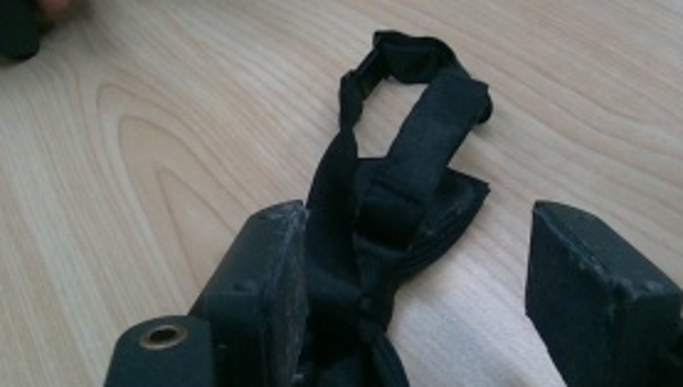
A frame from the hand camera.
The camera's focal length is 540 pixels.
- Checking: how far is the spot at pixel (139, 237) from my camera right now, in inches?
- around 6.9 inches
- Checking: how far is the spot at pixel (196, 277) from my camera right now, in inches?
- around 6.3 inches
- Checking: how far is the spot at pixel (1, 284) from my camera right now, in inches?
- around 6.8 inches
